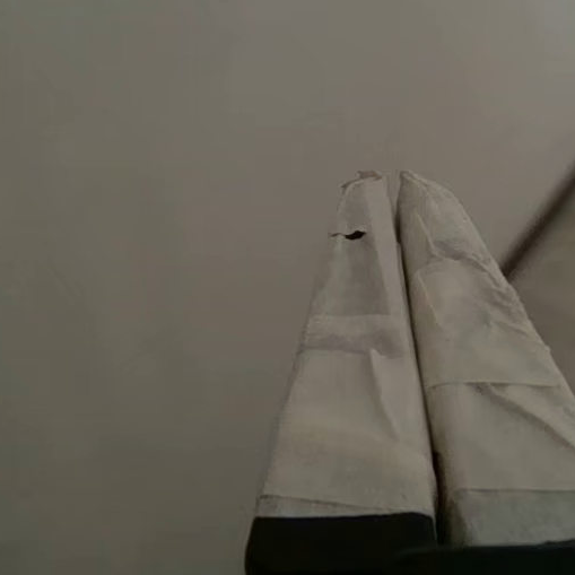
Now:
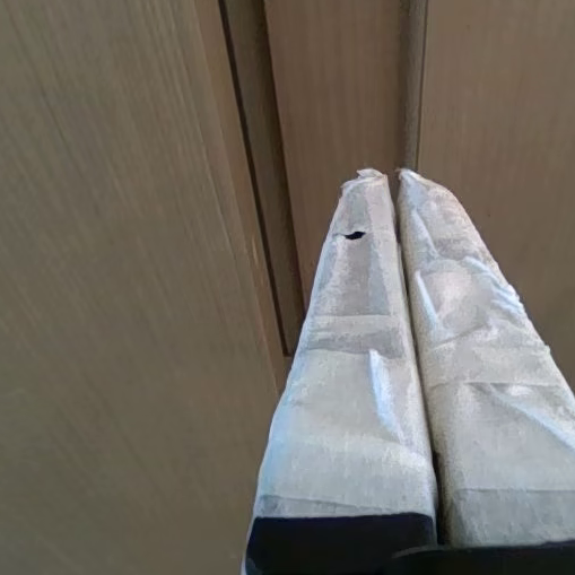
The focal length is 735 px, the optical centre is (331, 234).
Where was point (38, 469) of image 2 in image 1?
out of view
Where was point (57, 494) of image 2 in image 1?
out of view
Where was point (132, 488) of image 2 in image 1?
out of view
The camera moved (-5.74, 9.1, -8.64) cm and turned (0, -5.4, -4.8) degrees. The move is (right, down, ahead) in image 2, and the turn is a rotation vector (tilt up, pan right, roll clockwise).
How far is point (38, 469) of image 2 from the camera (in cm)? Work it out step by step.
Match in image 1: out of view, so can't triangulate
Depth by eye: about 42.4 cm
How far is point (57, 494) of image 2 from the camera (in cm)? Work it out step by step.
Match in image 1: out of view, so can't triangulate
Depth by eye: about 45.4 cm
